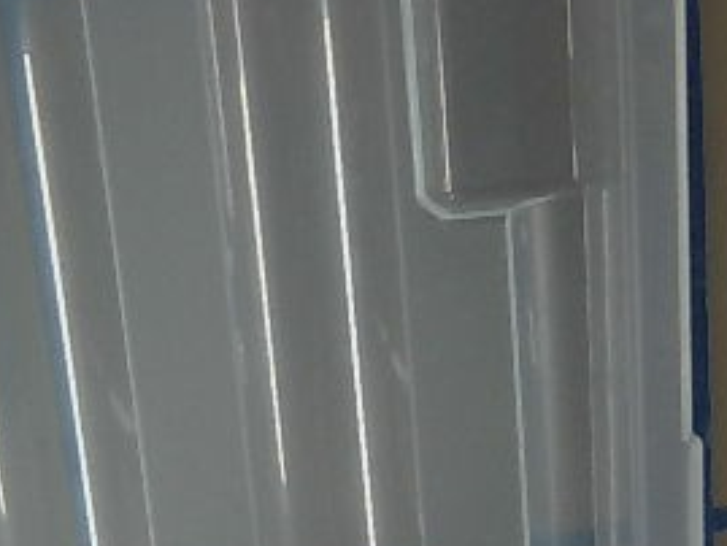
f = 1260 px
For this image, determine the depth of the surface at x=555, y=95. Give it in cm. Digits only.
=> 46.3
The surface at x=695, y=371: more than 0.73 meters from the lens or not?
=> No
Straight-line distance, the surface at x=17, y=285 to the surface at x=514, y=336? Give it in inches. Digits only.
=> 7.4
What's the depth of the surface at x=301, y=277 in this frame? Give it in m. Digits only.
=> 0.465
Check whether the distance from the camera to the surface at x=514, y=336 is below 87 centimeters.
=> Yes
